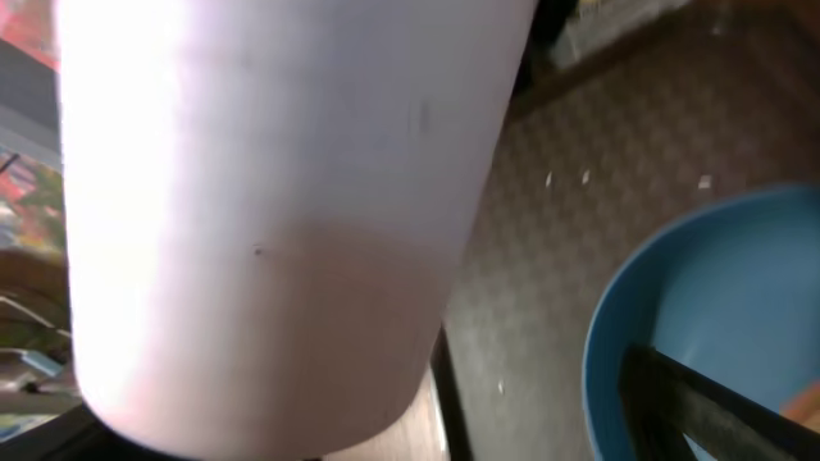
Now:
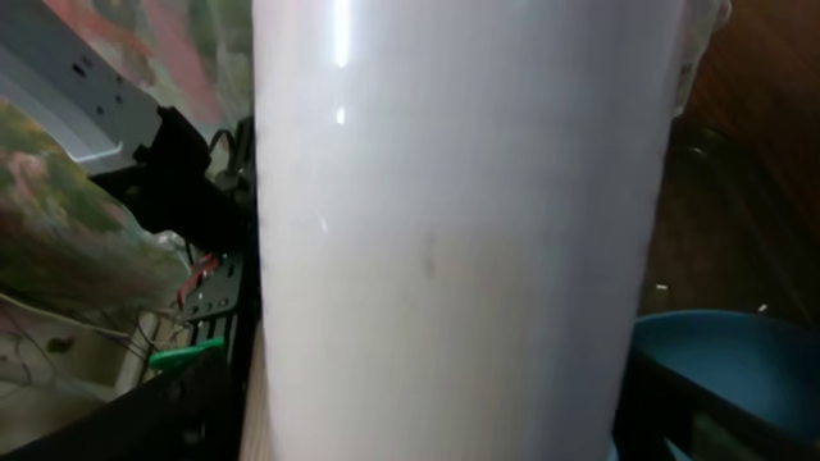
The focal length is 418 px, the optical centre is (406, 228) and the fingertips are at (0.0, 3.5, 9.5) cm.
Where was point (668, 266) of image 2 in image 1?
[707, 159]
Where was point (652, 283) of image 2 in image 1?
[693, 181]
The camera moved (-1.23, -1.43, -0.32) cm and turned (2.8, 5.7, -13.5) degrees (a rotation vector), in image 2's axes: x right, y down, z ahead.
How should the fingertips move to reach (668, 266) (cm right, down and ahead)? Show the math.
Same point in image 1: (707, 159)
Lens distortion: small
Corrected for the turn = (707, 159) rotated by (-2.8, -5.7, 13.5) degrees = (652, 246)
Shift in y = 246 - 266 = -20 px
Pixels from centre = 246 - 228 = 18 px
Depth = (focal length · move down - pixels from centre · move ahead) / shift = (418 · (-1.43) - 18 · (-0.32)) / (-20) = (-597.74 - (-5.76)) / (-20) = -591.98 / (-20) = 29.6 cm
Right of the camera ≈ 18.8 cm
Down from the camera ≈ 2.8 cm
Offset = (right, down, depth) - fingertips = (18.8, 2.8, 29.6) - (0.0, 3.5, 9.5) = (18.8, -0.7, 20.1) cm
Between the fingers? no
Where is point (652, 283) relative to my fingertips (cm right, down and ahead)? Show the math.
Same point in image 1: (693, 181)
Lens distortion: small
Corrected for the turn = (693, 181) rotated by (-2.8, -5.7, 13.5) degrees = (636, 263)
Shift in y = 263 - 283 = -20 px
Pixels from centre = 263 - 228 = 35 px
Depth = (focal length · move down - pixels from centre · move ahead) / shift = (418 · (-1.43) - 35 · (-0.32)) / (-20) = (-597.74 - (-11.2)) / (-20) = -586.54 / (-20) = 29.3 cm
Right of the camera ≈ 17.4 cm
Down from the camera ≈ 3.9 cm
Offset = (right, down, depth) - fingertips = (17.4, 3.9, 29.3) - (0.0, 3.5, 9.5) = (17.4, 0.4, 19.8) cm
Between the fingers? no
